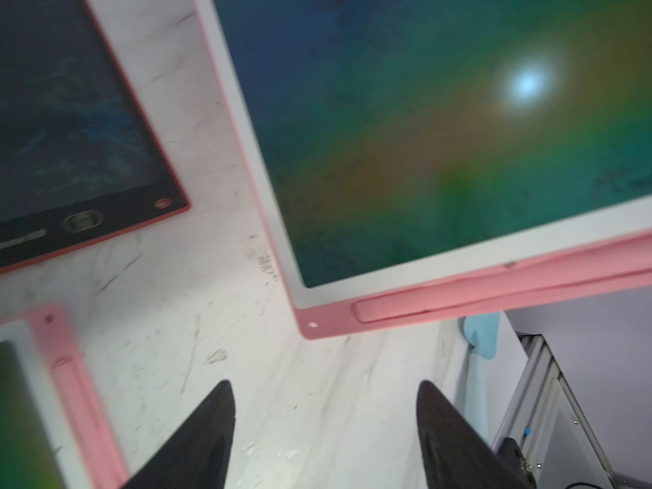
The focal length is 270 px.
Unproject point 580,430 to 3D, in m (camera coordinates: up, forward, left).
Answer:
(-0.300, 0.466, -0.440)

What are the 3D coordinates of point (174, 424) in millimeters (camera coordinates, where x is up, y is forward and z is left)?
(-118, 196, 106)

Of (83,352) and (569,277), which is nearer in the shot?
(569,277)

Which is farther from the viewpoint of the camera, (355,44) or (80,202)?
(80,202)

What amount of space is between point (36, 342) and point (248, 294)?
0.436 ft

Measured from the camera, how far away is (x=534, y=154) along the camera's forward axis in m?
0.09

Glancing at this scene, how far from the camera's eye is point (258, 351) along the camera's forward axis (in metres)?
0.24

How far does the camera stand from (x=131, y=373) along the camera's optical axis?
0.630ft

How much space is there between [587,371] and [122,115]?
73.0 cm

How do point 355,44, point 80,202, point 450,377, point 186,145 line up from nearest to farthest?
point 355,44
point 80,202
point 186,145
point 450,377

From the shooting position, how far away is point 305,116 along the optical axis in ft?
0.41

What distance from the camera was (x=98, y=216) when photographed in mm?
204

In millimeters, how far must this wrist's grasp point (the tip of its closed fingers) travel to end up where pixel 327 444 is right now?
190

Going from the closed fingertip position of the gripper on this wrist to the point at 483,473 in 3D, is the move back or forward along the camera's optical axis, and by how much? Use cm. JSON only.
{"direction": "back", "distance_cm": 3.7}

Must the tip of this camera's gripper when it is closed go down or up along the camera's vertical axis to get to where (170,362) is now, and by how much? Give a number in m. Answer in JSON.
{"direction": "down", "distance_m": 0.032}

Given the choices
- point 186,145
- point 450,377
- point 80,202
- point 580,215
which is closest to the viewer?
point 580,215

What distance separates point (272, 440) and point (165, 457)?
190mm

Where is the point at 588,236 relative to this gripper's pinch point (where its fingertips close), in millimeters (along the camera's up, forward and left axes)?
(51, -10, -82)

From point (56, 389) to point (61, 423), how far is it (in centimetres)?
1.9

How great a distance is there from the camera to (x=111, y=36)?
0.25 m

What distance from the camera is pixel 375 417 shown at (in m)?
0.28

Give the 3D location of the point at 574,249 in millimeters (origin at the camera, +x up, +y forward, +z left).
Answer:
(-1, 89, -82)

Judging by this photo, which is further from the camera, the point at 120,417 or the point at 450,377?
the point at 450,377

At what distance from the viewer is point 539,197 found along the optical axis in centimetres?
9.1

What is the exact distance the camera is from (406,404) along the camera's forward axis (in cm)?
30.2

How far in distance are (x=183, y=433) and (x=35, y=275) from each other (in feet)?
0.62

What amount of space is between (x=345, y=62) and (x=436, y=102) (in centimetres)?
4.2
